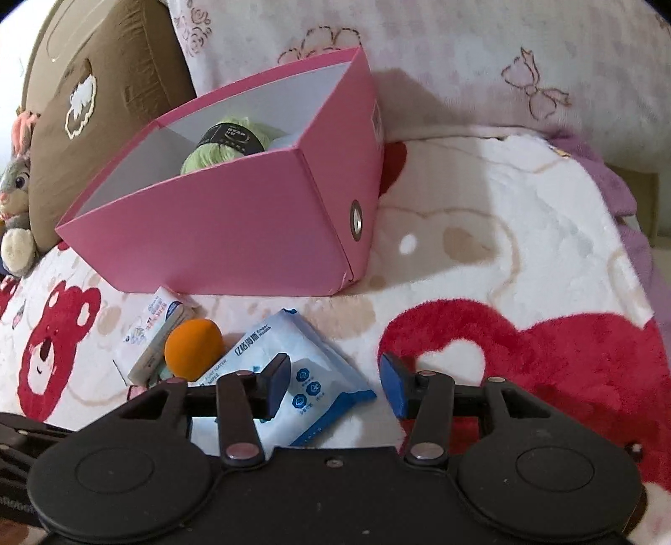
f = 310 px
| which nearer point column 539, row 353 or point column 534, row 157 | Point column 539, row 353 |
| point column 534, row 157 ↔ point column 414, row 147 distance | 11.9 cm |
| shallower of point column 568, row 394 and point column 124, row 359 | Point column 568, row 394 |
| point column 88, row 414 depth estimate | 20.5 cm |
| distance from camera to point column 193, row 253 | 19.7 cm |
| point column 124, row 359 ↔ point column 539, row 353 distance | 29.2 cm |
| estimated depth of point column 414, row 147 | 28.0 cm |
